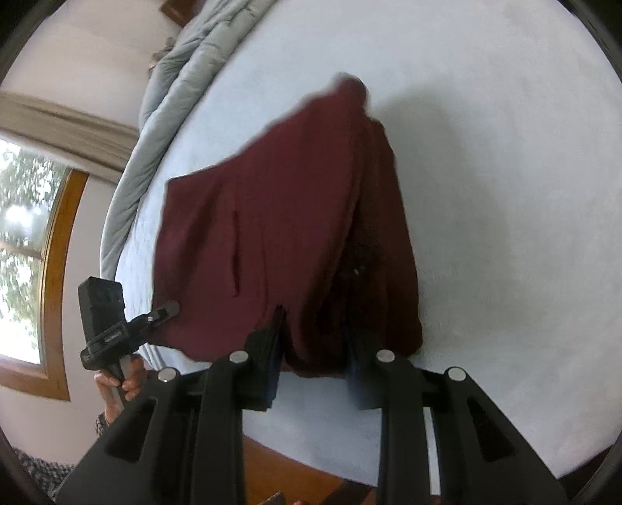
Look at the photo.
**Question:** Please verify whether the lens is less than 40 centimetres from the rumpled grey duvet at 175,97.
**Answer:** no

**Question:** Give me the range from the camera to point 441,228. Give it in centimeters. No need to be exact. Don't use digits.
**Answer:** thirteen centimetres

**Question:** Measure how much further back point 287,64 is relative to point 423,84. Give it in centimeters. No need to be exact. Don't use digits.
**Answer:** seventeen centimetres

